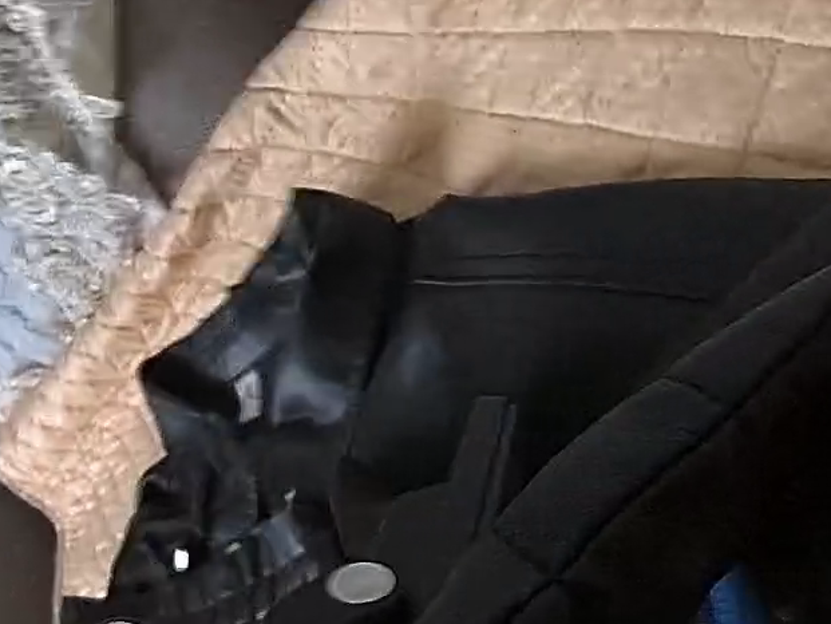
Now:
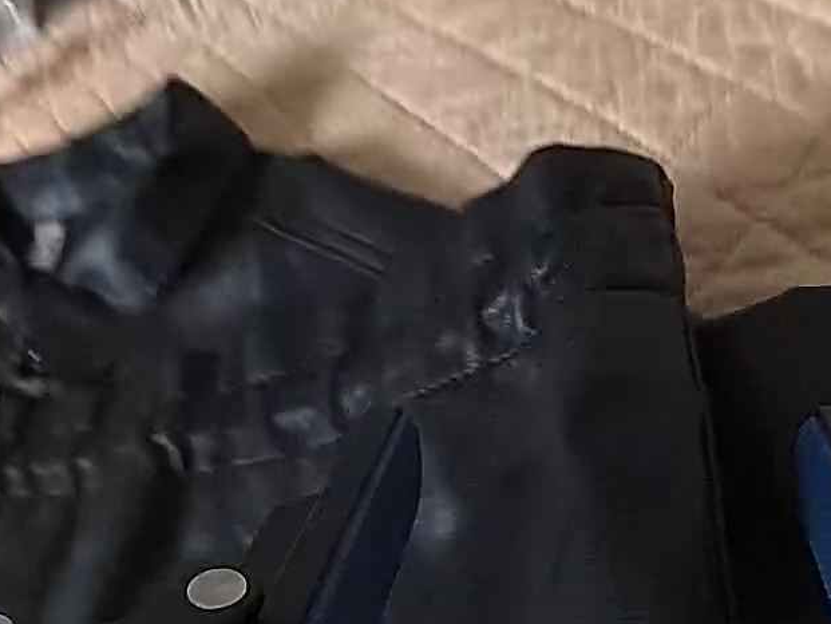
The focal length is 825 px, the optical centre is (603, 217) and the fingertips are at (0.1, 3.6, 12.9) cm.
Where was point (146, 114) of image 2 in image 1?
[286, 235]
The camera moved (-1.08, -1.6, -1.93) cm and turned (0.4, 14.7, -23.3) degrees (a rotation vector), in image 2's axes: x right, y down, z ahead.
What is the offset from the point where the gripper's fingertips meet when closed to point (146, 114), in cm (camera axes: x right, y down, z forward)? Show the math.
Match in image 1: (286, 235)
Lens distortion: too large to triangulate
Depth ≈ 29.8 cm
Right of the camera ≈ -18.7 cm
Down from the camera ≈ -4.2 cm
From the fingertips = (right, down, depth) - fingertips = (-18.7, -4.2, 29.8) - (0.1, 3.6, 12.9) = (-18.8, -7.8, 16.9) cm
Is that point where the fingertips would close? no
